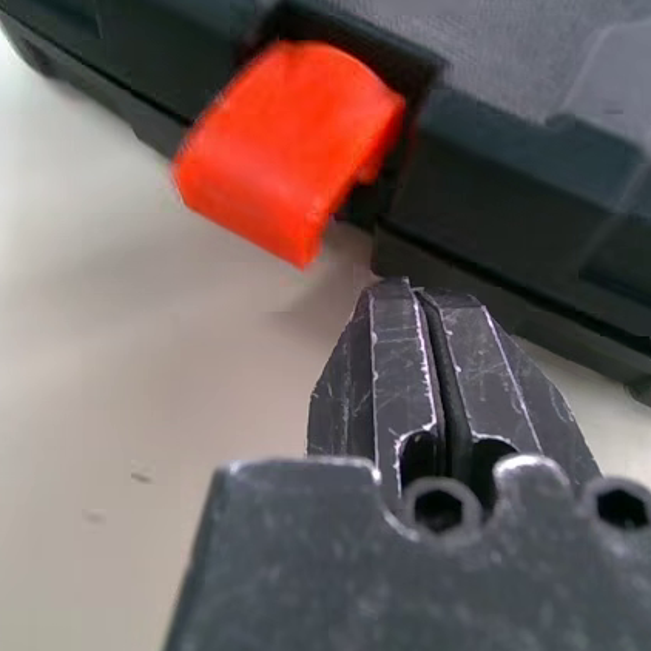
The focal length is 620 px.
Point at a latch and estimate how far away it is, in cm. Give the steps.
Position in the image: (289, 147)
Edges: (227, 229), (352, 55)
Size in pixels = √((352 - 227)² + (229 - 55)²) = 214 px
Real size ≈ 3.6 cm
Distance = focal length × real size / size in pixels = 620 × 3.6 / 214 = 10.4 cm
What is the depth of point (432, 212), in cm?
11.0
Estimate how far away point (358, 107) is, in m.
0.099
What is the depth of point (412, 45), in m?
0.100
